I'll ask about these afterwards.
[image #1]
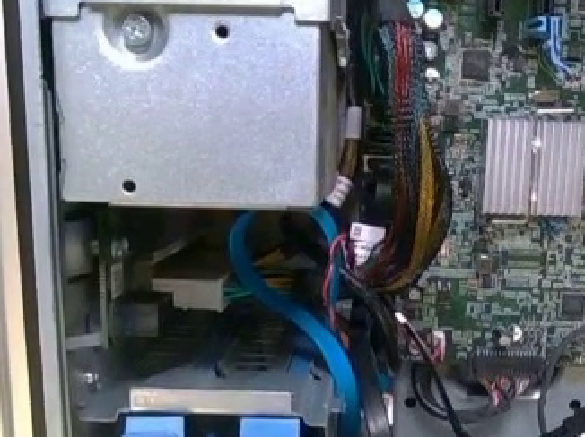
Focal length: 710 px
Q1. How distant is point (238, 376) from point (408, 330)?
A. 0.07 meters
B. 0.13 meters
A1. B

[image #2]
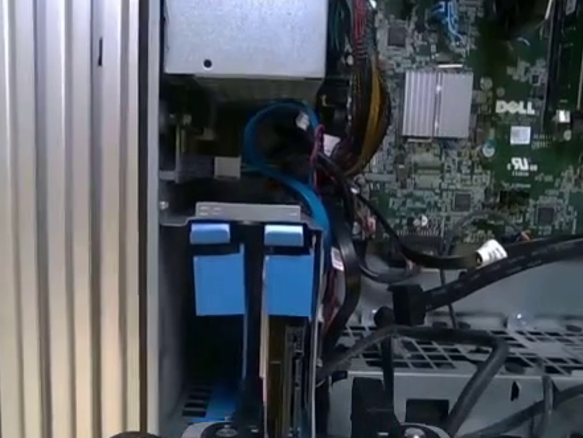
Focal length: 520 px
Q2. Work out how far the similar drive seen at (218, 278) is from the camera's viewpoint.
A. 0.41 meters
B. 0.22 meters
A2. B

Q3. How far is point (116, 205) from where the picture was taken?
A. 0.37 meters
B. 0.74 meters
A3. A

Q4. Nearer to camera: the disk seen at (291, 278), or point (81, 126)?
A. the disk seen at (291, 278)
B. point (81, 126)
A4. A

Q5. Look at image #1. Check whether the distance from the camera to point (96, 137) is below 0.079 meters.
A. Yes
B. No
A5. B

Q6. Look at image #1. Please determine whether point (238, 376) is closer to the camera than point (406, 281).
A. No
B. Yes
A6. B

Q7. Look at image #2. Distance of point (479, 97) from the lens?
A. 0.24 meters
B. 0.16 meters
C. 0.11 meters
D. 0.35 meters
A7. D

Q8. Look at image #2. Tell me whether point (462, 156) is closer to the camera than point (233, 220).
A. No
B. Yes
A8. A

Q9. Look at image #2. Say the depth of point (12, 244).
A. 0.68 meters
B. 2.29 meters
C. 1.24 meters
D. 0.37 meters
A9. D

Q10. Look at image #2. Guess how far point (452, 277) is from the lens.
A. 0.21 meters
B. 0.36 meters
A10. B

